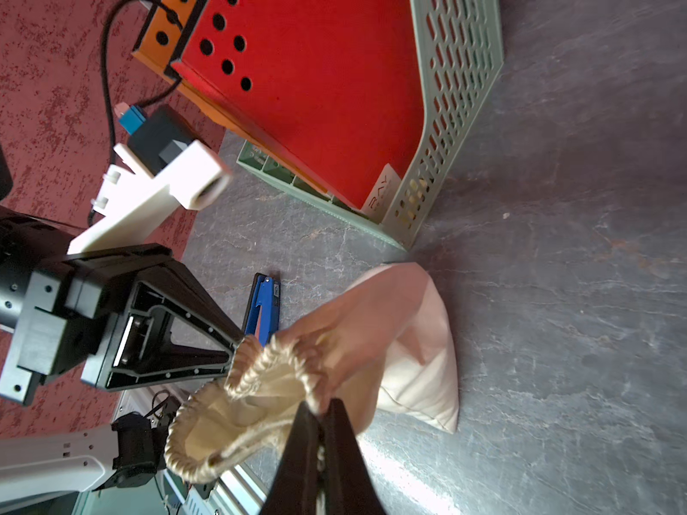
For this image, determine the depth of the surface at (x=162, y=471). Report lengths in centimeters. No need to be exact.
48 centimeters

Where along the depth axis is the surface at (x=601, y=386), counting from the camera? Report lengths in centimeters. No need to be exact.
28 centimeters

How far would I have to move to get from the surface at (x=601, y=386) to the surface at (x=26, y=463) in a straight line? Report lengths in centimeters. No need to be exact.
60 centimeters

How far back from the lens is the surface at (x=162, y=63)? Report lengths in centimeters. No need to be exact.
19 centimeters

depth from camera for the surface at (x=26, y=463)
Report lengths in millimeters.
301 millimeters

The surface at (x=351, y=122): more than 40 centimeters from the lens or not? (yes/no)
no

